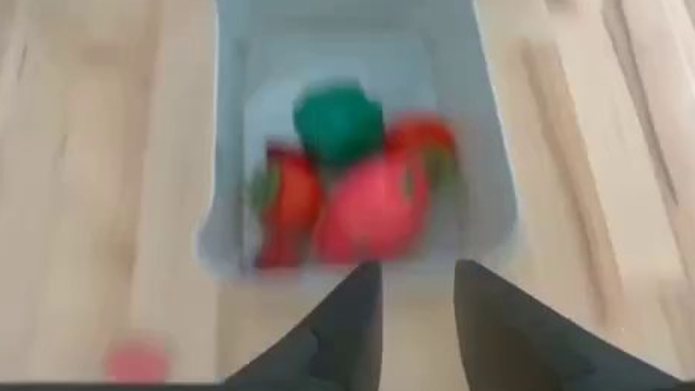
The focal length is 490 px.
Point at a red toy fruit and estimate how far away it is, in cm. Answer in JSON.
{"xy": [370, 225], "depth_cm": 23.7}
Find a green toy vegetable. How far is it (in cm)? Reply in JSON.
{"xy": [340, 127], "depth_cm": 25.8}
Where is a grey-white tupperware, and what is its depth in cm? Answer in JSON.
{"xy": [373, 27], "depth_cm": 33.6}
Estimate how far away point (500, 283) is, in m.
0.092
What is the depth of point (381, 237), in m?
0.237
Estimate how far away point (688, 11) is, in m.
0.374
